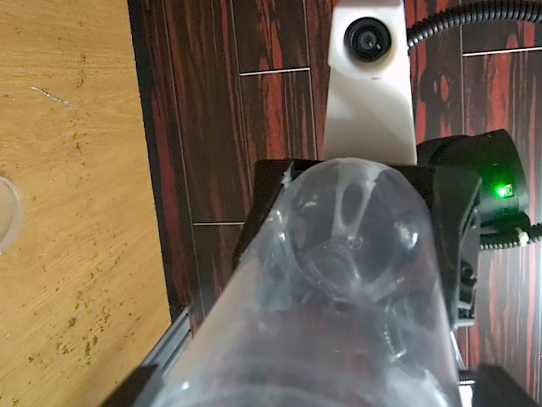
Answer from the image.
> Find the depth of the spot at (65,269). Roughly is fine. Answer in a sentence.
In camera coordinates, the spot at (65,269) has a depth of 0.51 metres.
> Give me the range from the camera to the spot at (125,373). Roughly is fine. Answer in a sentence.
Relative to the camera, the spot at (125,373) sits at a depth of 0.62 metres.
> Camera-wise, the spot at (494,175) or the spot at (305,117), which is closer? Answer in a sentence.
Between the spot at (494,175) and the spot at (305,117), the one more in the foreground is the spot at (494,175).
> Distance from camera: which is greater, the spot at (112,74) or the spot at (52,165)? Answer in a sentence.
Of the spot at (112,74) and the spot at (52,165), the one sitting further away is the spot at (112,74).
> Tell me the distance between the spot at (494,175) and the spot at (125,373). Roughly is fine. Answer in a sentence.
The straight-line distance between the spot at (494,175) and the spot at (125,373) is 0.55 metres.
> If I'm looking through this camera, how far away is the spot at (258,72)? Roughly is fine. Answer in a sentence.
The distance from the camera to the spot at (258,72) comes out to 0.63 metres.
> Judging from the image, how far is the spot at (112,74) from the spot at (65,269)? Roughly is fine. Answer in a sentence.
The spot at (65,269) lies at a distance from the spot at (112,74) of about 0.24 metres.
